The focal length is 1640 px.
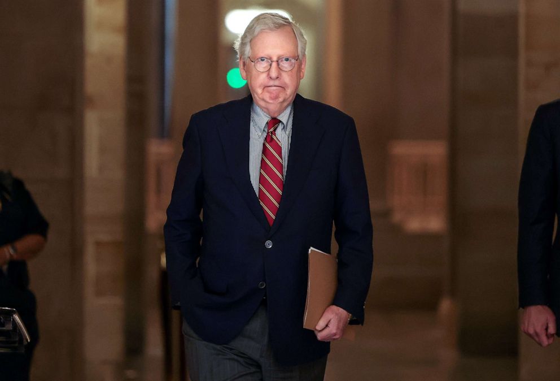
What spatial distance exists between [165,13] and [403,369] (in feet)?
43.6

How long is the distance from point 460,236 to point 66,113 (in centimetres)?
608

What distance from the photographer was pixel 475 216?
1508cm

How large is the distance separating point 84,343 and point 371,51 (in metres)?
15.2

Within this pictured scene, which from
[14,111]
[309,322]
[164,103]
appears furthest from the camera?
[164,103]

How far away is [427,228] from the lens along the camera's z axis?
78.3 feet

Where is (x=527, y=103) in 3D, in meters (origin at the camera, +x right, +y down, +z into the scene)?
(2.02, -0.71, 13.35)

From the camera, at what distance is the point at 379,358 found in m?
15.9

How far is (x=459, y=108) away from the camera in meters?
15.2

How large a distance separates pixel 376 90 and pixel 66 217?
606 inches

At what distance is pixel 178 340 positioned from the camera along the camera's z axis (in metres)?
12.5

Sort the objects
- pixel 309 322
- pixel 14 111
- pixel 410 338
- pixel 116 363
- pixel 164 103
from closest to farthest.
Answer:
pixel 309 322 < pixel 14 111 < pixel 116 363 < pixel 410 338 < pixel 164 103

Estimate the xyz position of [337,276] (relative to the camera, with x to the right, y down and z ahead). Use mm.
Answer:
(199, 295, 5642)

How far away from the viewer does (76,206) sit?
1024 centimetres

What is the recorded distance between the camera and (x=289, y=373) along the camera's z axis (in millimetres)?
5755

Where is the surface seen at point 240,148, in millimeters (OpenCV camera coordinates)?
(-141, -147, 5804)

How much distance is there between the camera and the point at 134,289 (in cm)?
1558

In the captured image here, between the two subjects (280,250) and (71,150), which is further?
(71,150)

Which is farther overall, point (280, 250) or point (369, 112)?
point (369, 112)

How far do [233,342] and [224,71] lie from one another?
23.4m

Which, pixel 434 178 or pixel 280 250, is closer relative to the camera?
pixel 280 250

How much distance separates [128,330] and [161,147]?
10.7 meters

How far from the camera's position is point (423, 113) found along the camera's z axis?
2692 centimetres
